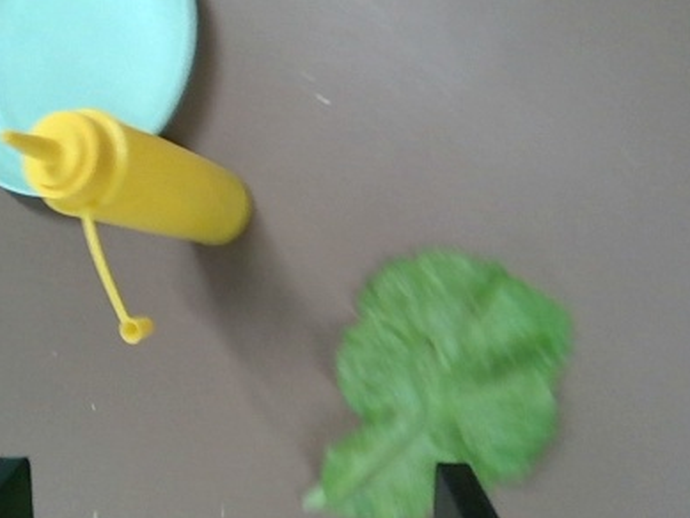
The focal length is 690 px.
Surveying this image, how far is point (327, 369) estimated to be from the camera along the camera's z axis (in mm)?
390

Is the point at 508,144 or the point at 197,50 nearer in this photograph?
the point at 508,144

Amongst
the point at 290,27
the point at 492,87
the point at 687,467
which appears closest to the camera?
the point at 687,467

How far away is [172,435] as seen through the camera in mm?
412

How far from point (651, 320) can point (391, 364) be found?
5.07 inches

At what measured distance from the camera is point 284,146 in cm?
40.5

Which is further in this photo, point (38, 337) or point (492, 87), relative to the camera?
point (38, 337)

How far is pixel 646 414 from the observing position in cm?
34.7

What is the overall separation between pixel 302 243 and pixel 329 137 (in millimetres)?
64

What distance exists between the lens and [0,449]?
44.5cm

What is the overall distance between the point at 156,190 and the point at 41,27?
222mm

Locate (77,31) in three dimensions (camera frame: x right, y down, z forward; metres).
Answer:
(-0.181, -0.154, 0.443)

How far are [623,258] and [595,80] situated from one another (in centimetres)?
9.2

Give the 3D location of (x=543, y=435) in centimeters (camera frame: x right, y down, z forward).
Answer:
(9.6, 8.5, 34.7)

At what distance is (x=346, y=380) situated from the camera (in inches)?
14.38

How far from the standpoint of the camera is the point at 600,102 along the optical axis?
0.360 meters

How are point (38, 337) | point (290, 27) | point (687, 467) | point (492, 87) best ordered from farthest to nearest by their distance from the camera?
point (38, 337) → point (290, 27) → point (492, 87) → point (687, 467)

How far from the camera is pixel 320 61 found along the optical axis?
1.319ft

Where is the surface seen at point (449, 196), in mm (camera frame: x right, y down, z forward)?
(56, -35, 378)

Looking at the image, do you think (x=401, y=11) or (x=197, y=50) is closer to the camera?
(x=401, y=11)

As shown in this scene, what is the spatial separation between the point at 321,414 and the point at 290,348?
41 mm

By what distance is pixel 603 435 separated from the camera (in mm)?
351

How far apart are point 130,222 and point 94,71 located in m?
0.169
